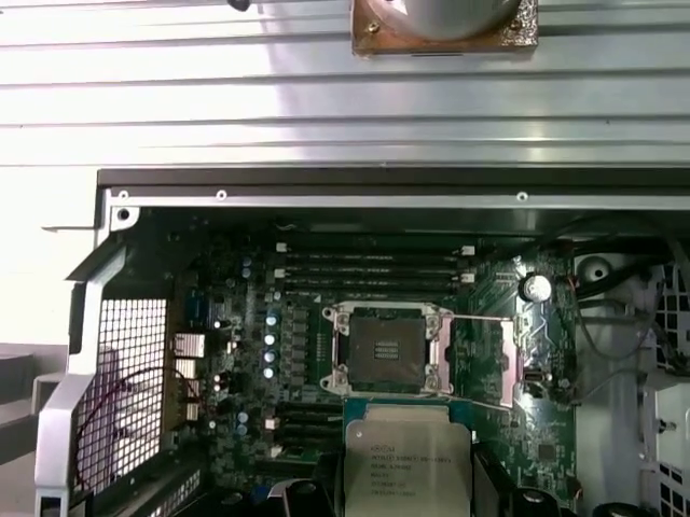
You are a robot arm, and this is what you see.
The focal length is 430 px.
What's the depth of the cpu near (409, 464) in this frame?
Around 13.4 cm.
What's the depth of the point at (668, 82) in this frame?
Around 34.9 cm.
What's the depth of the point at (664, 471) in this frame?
Around 30.4 cm.
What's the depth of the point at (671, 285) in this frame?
Around 30.3 cm.
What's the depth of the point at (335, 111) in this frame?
Around 37.5 cm.
